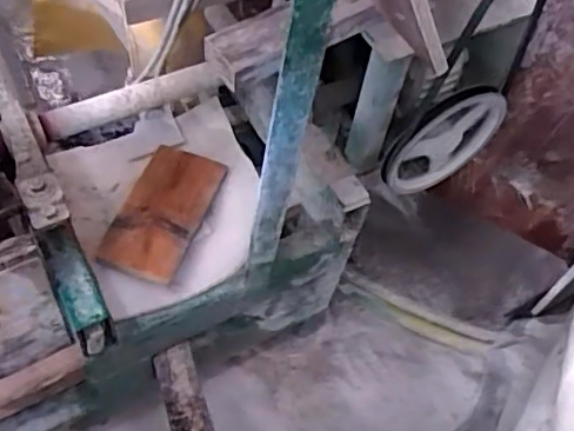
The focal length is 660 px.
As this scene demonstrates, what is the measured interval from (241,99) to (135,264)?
37.9 cm

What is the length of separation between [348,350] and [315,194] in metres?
0.468

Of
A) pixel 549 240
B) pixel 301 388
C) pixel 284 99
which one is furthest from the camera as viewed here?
pixel 549 240

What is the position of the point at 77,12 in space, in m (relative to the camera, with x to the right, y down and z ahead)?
(-0.423, -0.409, 1.308)

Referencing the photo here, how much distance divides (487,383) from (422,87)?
0.720 m

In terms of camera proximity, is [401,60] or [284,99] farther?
[401,60]

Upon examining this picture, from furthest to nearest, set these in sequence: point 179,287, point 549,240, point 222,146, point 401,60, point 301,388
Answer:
point 549,240 → point 301,388 → point 222,146 → point 179,287 → point 401,60

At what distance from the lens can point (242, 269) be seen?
1.016 metres

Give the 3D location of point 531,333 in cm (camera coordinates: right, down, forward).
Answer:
(52.7, 25.6, 145.4)

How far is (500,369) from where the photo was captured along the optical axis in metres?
1.403

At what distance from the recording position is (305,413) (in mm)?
1348

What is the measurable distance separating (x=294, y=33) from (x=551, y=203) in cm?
106.8

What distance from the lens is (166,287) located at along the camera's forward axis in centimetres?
99.3

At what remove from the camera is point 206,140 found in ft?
3.716

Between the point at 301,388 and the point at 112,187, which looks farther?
the point at 301,388

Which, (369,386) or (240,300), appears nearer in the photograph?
(240,300)

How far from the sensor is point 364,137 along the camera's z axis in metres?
0.993

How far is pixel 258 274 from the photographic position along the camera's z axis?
1.045 meters

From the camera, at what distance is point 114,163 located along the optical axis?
1103mm

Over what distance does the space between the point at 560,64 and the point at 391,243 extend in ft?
1.861

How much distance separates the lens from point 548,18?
3.840 ft

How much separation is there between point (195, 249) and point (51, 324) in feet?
0.810

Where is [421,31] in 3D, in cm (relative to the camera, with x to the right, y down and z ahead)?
(14.8, -20.3, 73.4)
